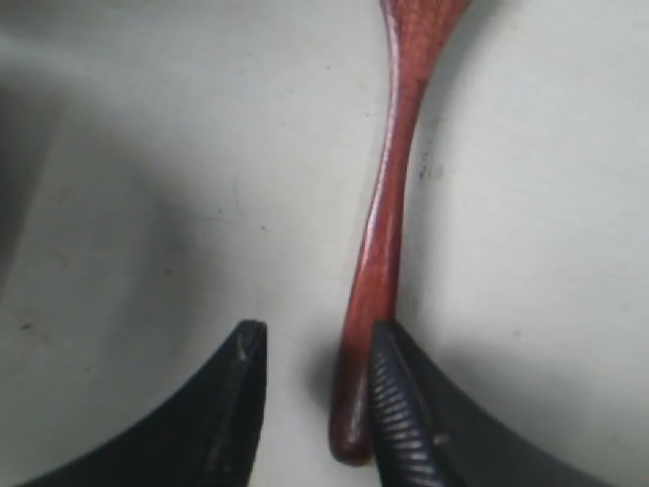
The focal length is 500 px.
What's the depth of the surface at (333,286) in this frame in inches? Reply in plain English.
From the lens, the surface at (333,286) is about 5.5 inches away.
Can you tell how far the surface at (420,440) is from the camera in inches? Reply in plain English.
Relative to the camera, the surface at (420,440) sits at a depth of 2.9 inches.
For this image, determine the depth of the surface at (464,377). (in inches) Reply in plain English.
The depth of the surface at (464,377) is 5.5 inches.
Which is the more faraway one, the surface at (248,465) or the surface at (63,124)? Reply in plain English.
From the camera's viewpoint, the farther of the surface at (248,465) and the surface at (63,124) is the surface at (63,124).
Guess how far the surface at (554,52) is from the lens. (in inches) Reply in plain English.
Looking through the camera, the surface at (554,52) is about 5.4 inches away.
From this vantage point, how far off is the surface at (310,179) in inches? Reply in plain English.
The surface at (310,179) sits 5.5 inches from the camera.
